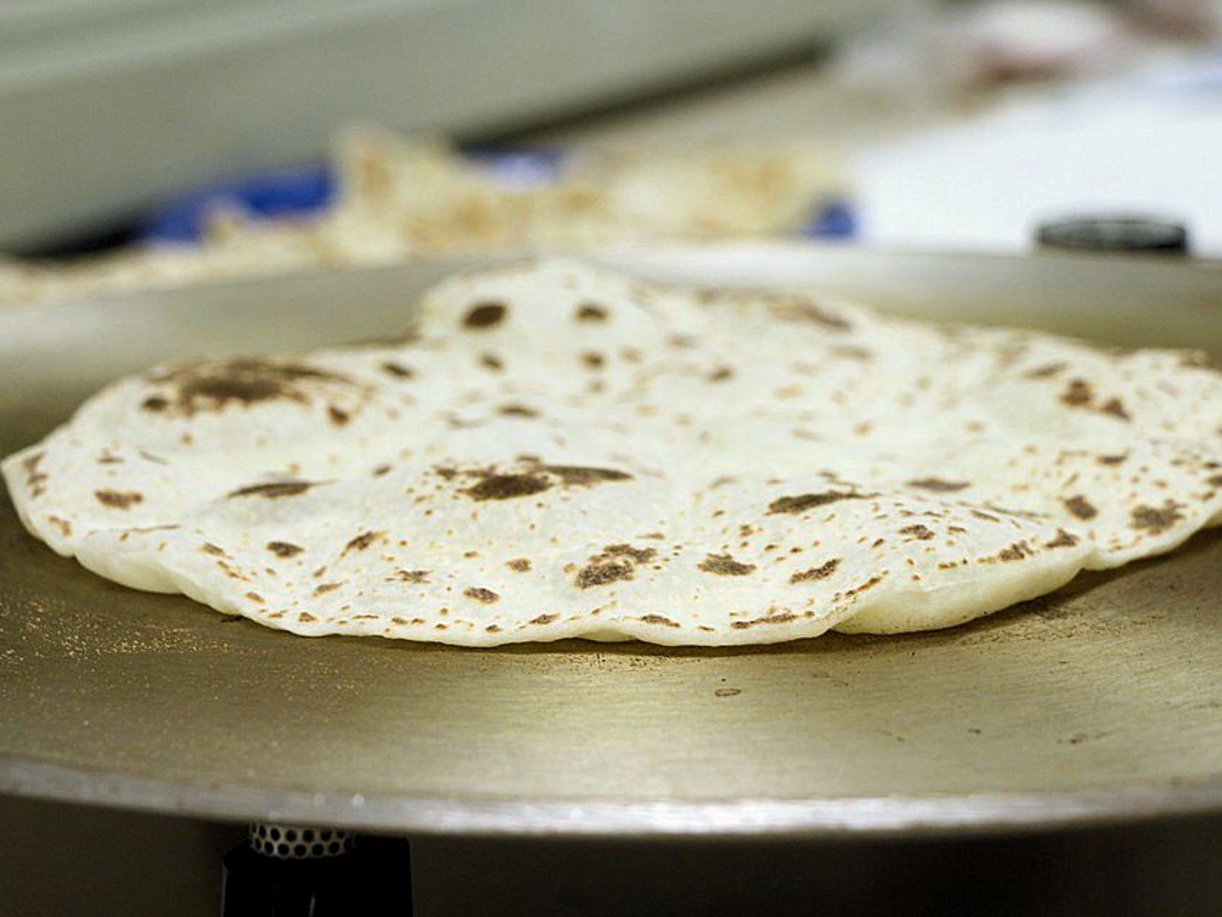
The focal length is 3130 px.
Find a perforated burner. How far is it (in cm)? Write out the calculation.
Position in the image: (299, 840)
Endpoints: (251, 838), (356, 844)
Apparent size = √((356 − 251)² + (844 − 838)²) = 105 px
Physical size ≈ 1.9 cm
Distance from the camera = focal length × physical size ÷ apparent size = 3130 × 1.9 ÷ 105 = 56.6 cm
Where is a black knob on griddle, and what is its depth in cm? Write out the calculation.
Position in the image: (1115, 234)
Endpoints: (1034, 233), (1186, 236)
Apparent size = √((1186 − 1034)² + (236 − 233)²) = 152 px
Physical size ≈ 4.5 cm
Distance from the camera = focal length × physical size ÷ apparent size = 3130 × 4.5 ÷ 152 = 92.7 cm
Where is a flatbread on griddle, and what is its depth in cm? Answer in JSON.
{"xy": [640, 468], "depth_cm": 69.6}
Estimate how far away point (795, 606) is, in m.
0.610
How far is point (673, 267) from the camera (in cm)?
87.1
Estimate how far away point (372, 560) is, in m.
0.647
